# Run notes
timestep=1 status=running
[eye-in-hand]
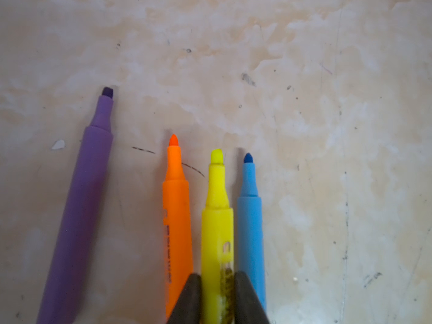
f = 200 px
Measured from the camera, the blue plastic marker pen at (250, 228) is 4.6 inches away.
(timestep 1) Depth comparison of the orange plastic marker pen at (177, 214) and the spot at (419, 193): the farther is the spot at (419, 193).
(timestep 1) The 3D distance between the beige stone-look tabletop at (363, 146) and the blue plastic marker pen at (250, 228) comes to 4.3 inches.
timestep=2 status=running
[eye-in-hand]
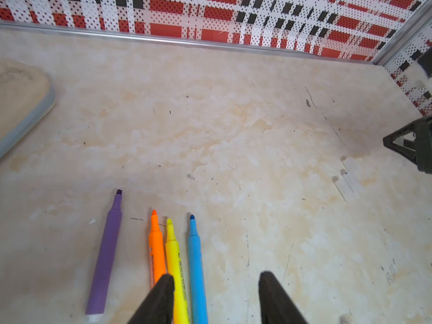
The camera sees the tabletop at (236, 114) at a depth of 14.7 inches.
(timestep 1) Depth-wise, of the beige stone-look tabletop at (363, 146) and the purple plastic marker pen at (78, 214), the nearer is the purple plastic marker pen.
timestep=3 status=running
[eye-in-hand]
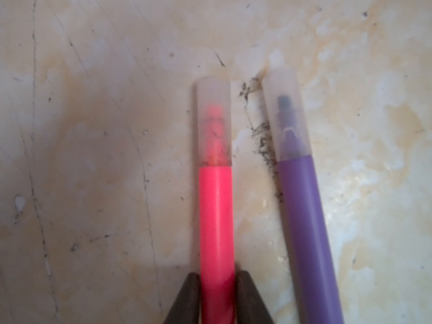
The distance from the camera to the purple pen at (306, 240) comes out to 3.3 inches.
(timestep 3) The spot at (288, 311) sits 3.7 inches from the camera.
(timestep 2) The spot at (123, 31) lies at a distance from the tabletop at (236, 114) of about 11.5 inches.
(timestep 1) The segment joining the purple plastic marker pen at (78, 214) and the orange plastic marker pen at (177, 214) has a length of 1.9 inches.
